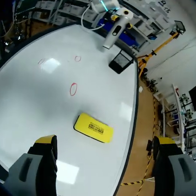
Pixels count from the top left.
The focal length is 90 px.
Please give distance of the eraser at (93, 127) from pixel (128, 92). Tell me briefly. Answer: Close to 254 mm.
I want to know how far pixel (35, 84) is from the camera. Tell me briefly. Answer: Around 212 mm.
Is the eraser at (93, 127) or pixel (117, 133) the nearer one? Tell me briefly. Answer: The eraser at (93, 127), I think.
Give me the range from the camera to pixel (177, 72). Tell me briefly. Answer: I'd say 1757 mm.
